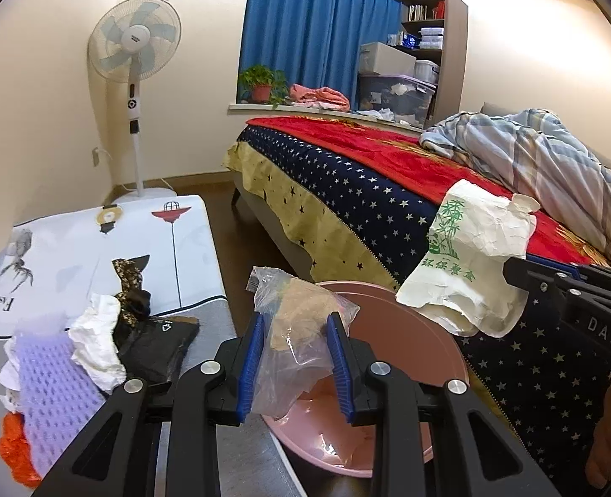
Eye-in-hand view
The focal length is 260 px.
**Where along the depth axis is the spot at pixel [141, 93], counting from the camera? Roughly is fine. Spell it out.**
One thousand eight millimetres.

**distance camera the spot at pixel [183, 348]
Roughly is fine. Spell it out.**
Two hundred twelve millimetres.

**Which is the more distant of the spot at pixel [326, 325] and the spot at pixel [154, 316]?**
The spot at pixel [154, 316].

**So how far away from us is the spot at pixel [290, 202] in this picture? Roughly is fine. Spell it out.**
Six hundred twenty-three millimetres.

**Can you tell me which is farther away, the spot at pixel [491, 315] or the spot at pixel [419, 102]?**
The spot at pixel [419, 102].

